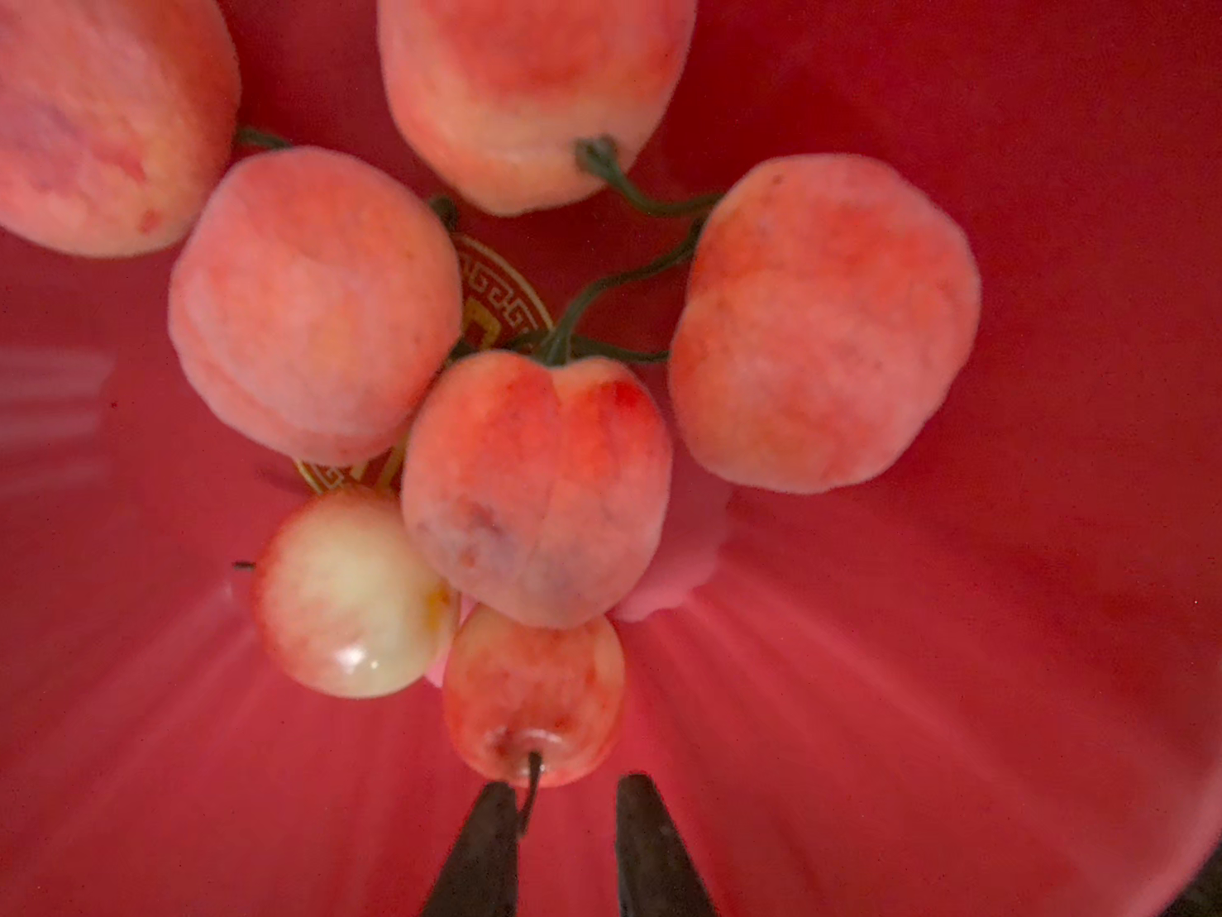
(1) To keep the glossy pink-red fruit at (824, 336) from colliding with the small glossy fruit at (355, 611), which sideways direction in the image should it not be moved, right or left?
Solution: Left.
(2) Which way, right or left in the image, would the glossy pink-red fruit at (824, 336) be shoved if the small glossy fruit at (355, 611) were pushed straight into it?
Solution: Right.
